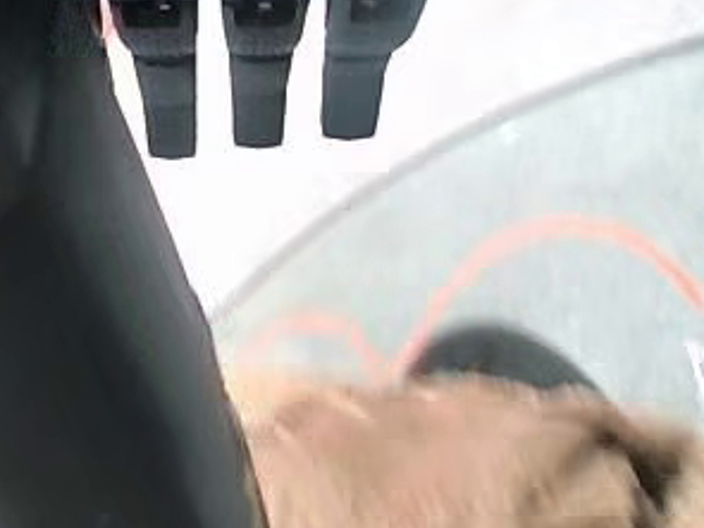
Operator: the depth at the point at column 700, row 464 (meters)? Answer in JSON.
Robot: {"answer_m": 0.195}
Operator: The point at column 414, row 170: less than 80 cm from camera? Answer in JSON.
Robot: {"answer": true}
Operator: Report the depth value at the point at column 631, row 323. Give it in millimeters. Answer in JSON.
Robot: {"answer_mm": 255}
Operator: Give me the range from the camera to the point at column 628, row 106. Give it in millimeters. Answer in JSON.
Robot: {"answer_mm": 288}
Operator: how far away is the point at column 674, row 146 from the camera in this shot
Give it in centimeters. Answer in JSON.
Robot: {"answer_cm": 26.8}
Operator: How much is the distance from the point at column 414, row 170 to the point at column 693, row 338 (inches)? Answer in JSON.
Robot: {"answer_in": 6.3}
